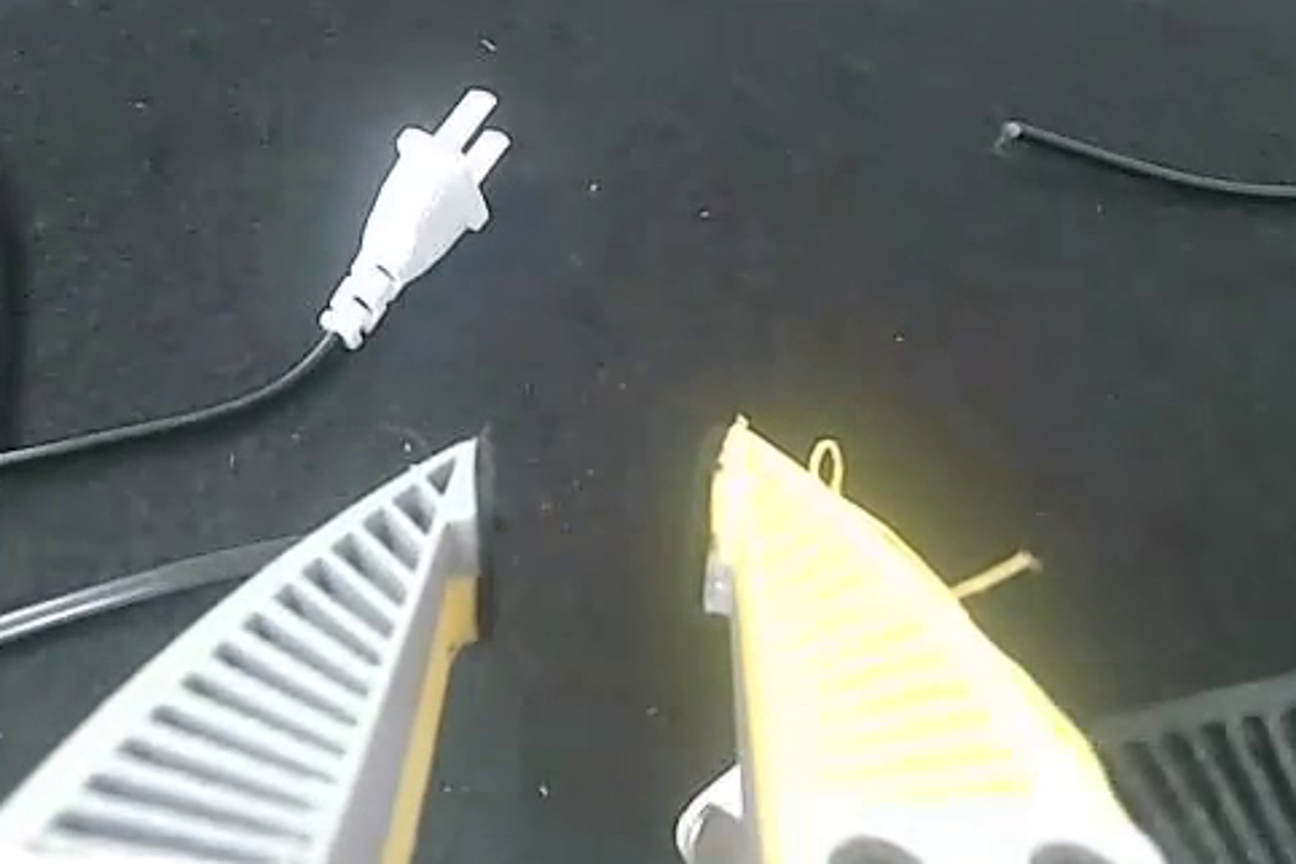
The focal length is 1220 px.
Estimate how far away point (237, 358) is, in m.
0.221
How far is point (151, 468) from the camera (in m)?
0.207
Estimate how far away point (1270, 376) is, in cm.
24.0
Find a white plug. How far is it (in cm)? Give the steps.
Pixel: (427, 205)
Opposite edges: (386, 310), (481, 91)
Size in the image = √((481 − 386)² + (310 − 91)²) = 239 px
Actual size ≈ 4.6 cm
Distance from the camera = focal length × actual size ÷ size in the image = 1220 × 4.6 ÷ 239 = 23.5 cm
